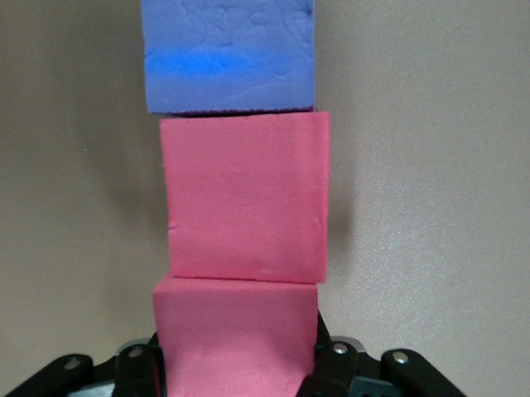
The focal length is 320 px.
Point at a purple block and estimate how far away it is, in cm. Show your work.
Pixel: (229, 53)
Edge pixels: (145, 57), (314, 57)
Span in the image = 314 − 145 = 169 px
Actual span ≈ 5.2 cm
Depth = focal length × actual span ÷ span in the image = 320 × 5.2 ÷ 169 = 9.8 cm
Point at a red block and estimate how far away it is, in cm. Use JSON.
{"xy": [237, 340], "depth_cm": 11.4}
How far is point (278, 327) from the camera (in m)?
0.113
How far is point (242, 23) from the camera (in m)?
0.095
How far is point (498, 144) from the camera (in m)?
0.150
